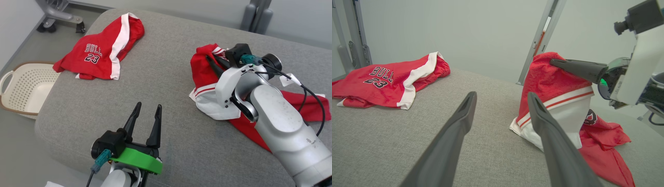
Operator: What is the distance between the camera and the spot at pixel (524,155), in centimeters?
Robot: roughly 23.4cm
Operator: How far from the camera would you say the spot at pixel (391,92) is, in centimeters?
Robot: roughly 27.2cm
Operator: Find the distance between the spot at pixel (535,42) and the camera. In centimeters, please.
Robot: roughly 70.7cm
